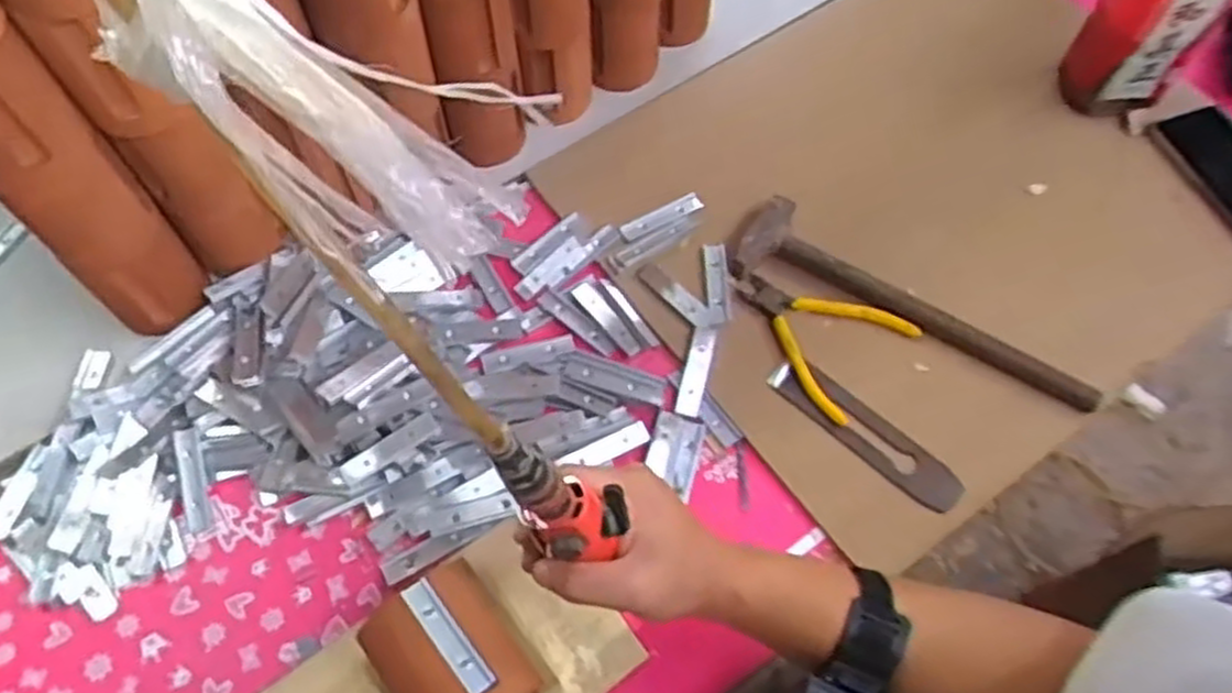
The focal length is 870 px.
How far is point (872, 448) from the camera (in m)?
0.687
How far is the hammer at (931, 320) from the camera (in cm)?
74.4
